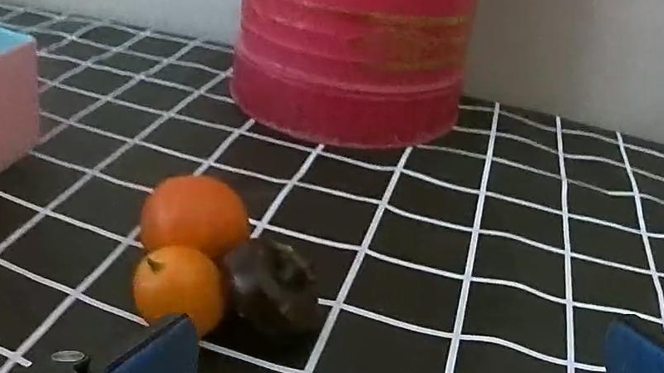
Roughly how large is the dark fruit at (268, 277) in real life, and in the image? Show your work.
Actual span ≈ 3.5 cm
Endpoints: (258, 239), (285, 340)
Span in pixels = √((285 - 258)² + (340 - 239)²) = 105 px
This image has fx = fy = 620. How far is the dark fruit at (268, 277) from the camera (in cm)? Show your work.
Distance = focal length · actual span / span in pixels = 620 · 3.5 / 105 = 20.7 cm
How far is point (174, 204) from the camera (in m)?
0.213
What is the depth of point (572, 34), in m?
0.448
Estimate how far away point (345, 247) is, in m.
0.269
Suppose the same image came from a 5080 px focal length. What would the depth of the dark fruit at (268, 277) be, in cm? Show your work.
Distance = focal length · actual span / span in pixels = 5080 · 3.5 / 105 = 169.3 cm
